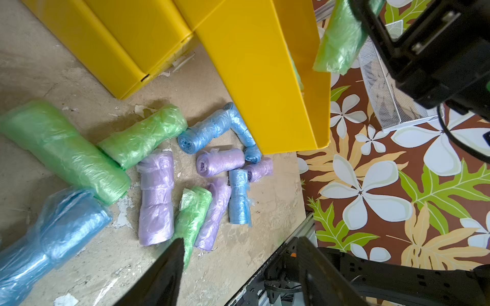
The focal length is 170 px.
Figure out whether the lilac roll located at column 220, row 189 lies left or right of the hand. Left.
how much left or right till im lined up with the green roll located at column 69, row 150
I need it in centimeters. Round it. 16 centimeters to the left.
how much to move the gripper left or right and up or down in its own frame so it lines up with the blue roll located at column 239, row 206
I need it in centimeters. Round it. 1 centimeter to the left, 15 centimeters down.
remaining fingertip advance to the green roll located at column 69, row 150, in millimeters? 75 millimeters.
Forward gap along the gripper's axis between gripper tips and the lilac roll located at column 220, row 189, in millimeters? 168 millimeters.
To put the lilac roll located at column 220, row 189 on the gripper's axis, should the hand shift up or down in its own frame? Down.
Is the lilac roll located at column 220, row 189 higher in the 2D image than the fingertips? Yes.
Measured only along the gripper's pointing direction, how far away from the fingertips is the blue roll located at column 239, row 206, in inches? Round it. 7 inches.
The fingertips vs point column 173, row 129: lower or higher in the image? In the image, the fingertips appear lower than point column 173, row 129.
